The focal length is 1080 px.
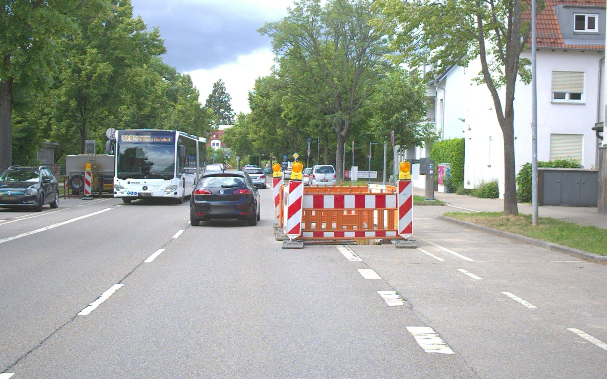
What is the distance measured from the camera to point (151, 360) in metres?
8.71

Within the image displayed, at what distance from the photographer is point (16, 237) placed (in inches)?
929

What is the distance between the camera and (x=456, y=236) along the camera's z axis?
80.4ft

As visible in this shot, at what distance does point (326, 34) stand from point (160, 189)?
1537 inches

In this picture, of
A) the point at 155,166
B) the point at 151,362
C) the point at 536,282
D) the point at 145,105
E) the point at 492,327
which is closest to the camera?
the point at 151,362

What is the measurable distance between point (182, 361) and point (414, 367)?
1.84 m

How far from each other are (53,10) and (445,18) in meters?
20.8

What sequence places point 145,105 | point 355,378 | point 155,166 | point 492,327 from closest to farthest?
point 355,378 < point 492,327 < point 155,166 < point 145,105

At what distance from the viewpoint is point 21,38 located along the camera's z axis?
4305 cm

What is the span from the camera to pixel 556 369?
8.45 meters

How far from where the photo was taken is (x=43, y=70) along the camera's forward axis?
143ft

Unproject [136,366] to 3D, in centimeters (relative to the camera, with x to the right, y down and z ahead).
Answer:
(-128, 139, 839)

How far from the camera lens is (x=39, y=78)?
45.4 metres

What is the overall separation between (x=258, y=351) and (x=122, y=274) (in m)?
6.83

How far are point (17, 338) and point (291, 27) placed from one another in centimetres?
7118

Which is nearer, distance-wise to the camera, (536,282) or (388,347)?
(388,347)

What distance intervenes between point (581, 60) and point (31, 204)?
24.4m

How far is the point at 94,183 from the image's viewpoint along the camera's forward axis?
4890cm

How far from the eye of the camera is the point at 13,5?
42786mm

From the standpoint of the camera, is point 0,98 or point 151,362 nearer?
point 151,362

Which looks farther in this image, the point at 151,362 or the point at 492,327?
the point at 492,327

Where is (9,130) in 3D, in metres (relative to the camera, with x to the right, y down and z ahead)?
(-12.21, -2.30, 45.36)

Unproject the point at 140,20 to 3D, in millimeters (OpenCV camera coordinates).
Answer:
(-8882, -9094, 59832)
